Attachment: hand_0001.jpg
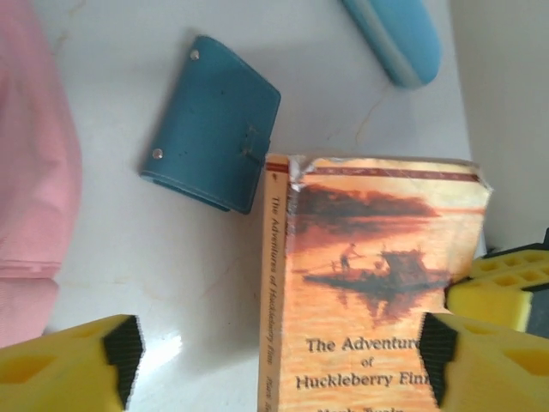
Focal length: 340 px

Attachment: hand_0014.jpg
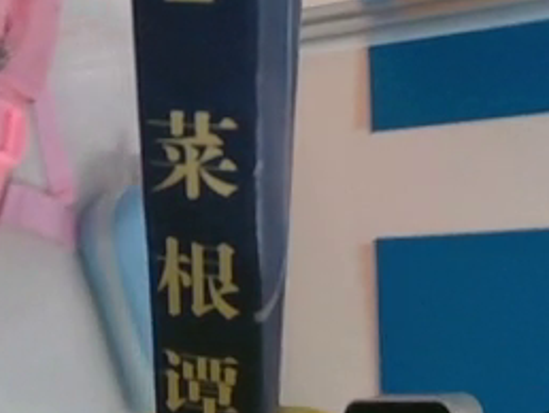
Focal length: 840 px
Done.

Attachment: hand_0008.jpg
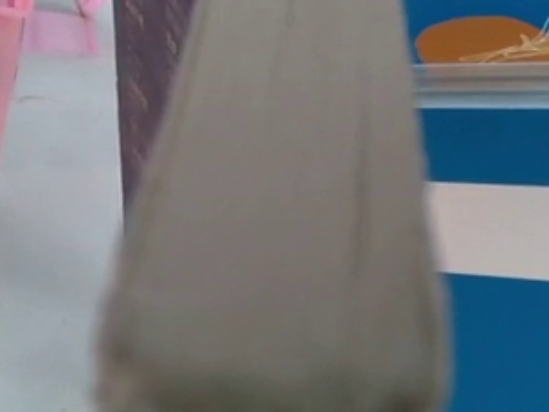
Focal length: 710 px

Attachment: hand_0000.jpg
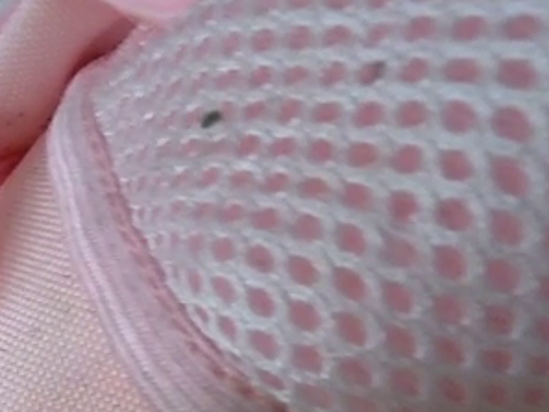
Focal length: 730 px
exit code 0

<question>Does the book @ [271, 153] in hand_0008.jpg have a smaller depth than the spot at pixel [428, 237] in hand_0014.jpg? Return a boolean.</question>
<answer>True</answer>
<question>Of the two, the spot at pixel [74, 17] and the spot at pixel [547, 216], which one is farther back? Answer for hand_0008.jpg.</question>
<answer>The spot at pixel [547, 216].</answer>
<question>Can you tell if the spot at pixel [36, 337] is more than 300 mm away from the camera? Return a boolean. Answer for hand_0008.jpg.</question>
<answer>True</answer>
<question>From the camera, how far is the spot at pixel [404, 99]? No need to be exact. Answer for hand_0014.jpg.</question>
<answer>863 mm.</answer>
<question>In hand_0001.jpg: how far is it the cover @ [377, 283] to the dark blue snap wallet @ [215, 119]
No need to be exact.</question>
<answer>146 mm.</answer>
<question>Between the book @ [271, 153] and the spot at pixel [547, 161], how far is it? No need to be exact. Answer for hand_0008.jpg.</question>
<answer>830 mm.</answer>
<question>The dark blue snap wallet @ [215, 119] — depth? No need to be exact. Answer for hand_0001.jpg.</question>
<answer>228 mm.</answer>
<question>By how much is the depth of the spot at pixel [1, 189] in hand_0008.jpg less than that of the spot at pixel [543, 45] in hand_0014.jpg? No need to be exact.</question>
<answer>404 mm.</answer>
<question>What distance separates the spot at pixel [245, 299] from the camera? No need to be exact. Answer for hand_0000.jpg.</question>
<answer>69 mm.</answer>
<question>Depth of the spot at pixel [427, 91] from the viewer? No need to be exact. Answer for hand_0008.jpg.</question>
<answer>875 mm.</answer>
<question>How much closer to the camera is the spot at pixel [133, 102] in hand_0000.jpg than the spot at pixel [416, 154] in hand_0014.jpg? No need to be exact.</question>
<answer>761 mm.</answer>
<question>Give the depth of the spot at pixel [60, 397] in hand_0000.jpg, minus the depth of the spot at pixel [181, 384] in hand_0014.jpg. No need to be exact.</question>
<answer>24 mm.</answer>
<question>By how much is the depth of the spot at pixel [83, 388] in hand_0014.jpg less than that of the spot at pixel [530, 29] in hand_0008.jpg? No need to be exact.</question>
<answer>187 mm.</answer>
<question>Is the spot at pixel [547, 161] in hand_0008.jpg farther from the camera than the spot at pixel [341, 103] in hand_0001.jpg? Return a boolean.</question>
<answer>True</answer>
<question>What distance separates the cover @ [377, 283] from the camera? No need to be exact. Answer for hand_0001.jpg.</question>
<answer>183 mm.</answer>
